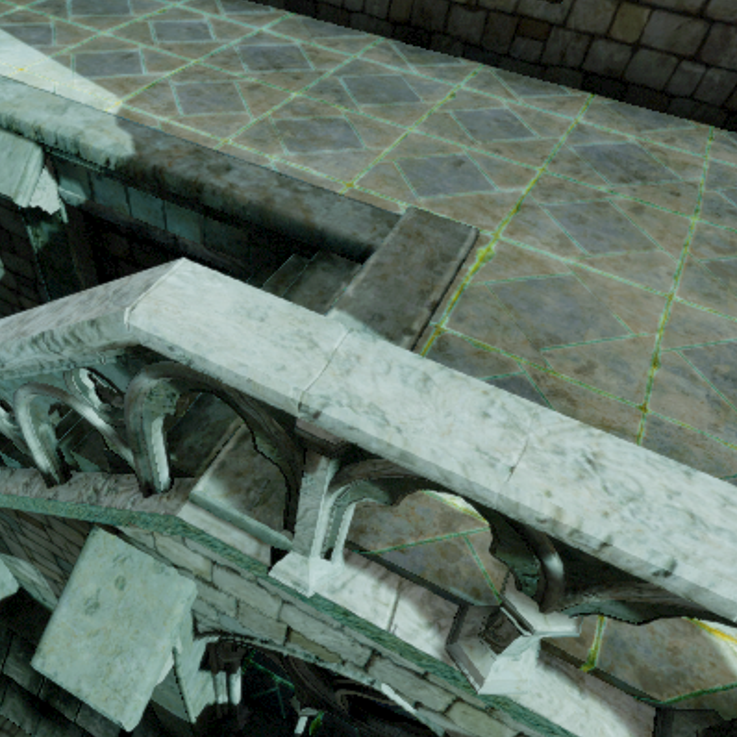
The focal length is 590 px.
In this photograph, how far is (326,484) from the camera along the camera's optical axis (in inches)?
85.6

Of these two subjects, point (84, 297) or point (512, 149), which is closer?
point (84, 297)

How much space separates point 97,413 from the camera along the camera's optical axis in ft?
8.83

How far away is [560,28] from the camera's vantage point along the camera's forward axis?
21.6 ft

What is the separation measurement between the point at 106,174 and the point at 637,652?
4.95m

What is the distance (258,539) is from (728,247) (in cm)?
441

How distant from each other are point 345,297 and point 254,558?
1.79 meters

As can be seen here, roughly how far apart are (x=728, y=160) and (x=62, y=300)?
6.16 m

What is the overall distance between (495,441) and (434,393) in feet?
0.74

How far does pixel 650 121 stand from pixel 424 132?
96.7 inches

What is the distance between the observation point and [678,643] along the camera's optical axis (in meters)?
2.75

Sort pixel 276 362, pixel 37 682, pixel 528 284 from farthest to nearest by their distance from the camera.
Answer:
pixel 37 682 > pixel 528 284 > pixel 276 362

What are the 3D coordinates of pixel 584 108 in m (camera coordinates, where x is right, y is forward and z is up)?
(2.15, 6.57, 2.63)

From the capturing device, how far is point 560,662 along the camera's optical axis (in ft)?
8.68

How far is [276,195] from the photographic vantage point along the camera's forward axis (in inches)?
178

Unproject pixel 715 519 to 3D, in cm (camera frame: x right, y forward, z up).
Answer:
(90, 168, -41)

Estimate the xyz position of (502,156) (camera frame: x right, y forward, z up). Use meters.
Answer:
(1.16, 5.63, 1.88)

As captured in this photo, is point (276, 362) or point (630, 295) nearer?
point (276, 362)

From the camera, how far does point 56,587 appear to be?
619 cm

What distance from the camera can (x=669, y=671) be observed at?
2.66 meters

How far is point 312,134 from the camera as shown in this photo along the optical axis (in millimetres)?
5436

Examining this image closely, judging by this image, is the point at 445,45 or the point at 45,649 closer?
the point at 45,649

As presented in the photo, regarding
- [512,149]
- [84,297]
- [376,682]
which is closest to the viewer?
[84,297]
